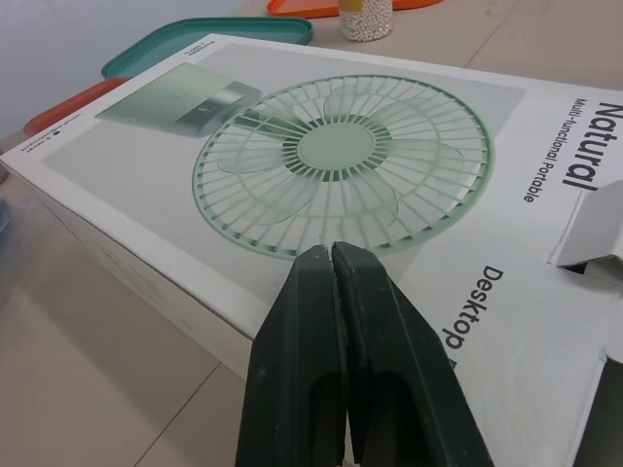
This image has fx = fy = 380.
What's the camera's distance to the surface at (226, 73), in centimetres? About 20.7 centimetres.
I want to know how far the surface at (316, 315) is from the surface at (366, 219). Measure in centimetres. About 5.4 centimetres.
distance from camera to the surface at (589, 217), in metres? About 0.102 metres.
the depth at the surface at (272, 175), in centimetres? About 13.9 centimetres.
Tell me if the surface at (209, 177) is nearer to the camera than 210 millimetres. Yes.
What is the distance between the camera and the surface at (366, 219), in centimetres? About 11.7 centimetres.
